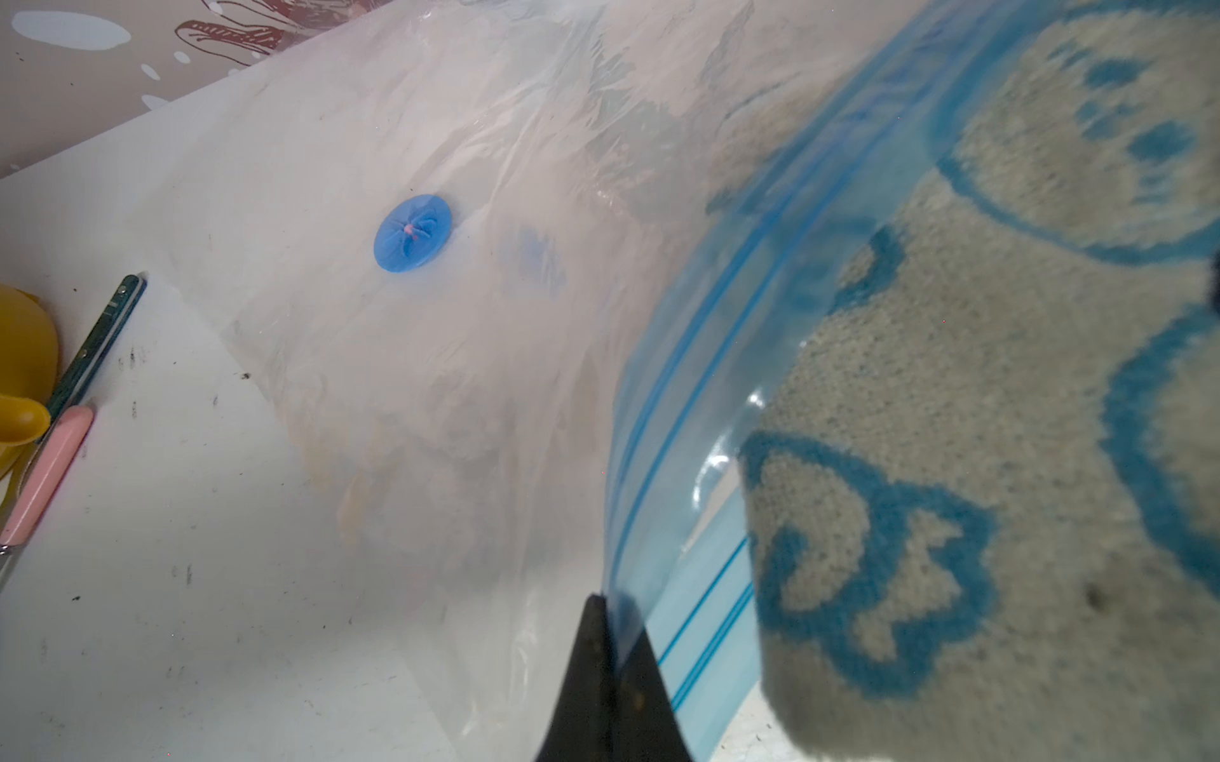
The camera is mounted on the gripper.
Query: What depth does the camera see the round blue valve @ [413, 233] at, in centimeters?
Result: 27.6 centimeters
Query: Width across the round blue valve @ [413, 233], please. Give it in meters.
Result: 0.056 meters
